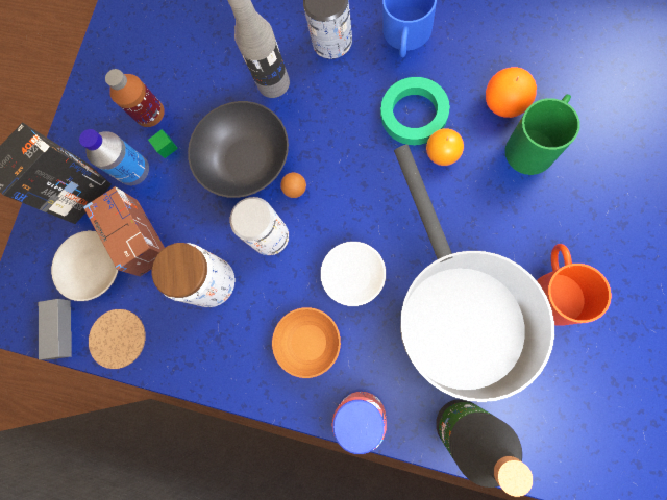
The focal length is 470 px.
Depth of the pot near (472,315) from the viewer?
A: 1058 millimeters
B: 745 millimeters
B
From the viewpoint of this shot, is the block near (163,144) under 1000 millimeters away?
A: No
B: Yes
B
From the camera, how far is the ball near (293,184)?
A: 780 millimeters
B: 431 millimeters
A
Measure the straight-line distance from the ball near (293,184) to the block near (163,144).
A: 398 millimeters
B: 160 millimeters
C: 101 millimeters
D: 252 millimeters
D
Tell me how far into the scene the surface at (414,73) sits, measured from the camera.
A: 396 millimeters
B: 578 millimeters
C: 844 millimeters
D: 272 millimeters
C
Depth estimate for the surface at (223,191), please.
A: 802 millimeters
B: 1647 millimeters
A
